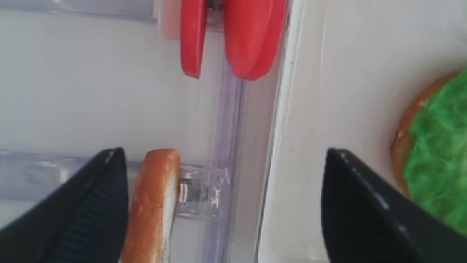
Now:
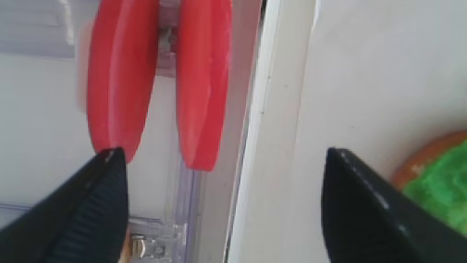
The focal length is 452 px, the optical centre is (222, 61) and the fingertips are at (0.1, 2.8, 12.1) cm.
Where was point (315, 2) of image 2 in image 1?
out of view
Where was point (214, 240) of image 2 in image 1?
[251, 182]
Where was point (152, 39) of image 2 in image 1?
out of view
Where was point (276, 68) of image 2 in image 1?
[304, 23]
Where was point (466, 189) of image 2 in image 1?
[465, 116]
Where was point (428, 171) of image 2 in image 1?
[433, 100]
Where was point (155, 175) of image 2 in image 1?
[201, 124]
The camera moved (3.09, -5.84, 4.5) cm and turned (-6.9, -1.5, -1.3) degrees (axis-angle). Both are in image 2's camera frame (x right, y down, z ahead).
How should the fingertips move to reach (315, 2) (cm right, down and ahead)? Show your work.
Same point in image 1: out of view, so can't triangulate
Depth ~ 21.3 cm
Right of the camera = (x - centre x) * depth / focal length = (315 - 222) * 21.3 / 452 = 4.4 cm
Down from the camera = (y - centre y) * depth / focal length = (2 - 61) * 21.3 / 452 = -2.8 cm
From the fingertips = (right, down, depth) - fingertips = (4.4, -2.8, 21.3) - (0.1, 2.8, 12.1) = (4.3, -5.6, 9.2) cm
Between the fingers? no
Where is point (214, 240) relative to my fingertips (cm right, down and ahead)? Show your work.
Same point in image 1: (251, 182)
Lens distortion: small
Without the rotation = (251, 182) rotated by (6.9, 1.5, 1.3) degrees = (260, 126)
Disparity in y = 126 - 240 = -114 px
Pixels from centre = 126 - 61 = 65 px
Depth = (focal length * move down - pixels from centre * move ahead) / disparity = (452 * (-5.84) - 65 * 4.5) / (-114) = (-2639.68 - 292.5) / (-114) = -2932.18 / (-114) = 25.7 cm
Right of the camera = (x - centre x) * depth / focal length = (214 - 222) * 25.7 / 452 = -0.5 cm
Down from the camera = (y - centre y) * depth / focal length = (240 - 61) * 25.7 / 452 = 10.2 cm
From the fingertips = (right, down, depth) - fingertips = (-0.5, 10.2, 25.7) - (0.1, 2.8, 12.1) = (-0.6, 7.4, 13.6) cm
Between the fingers? no
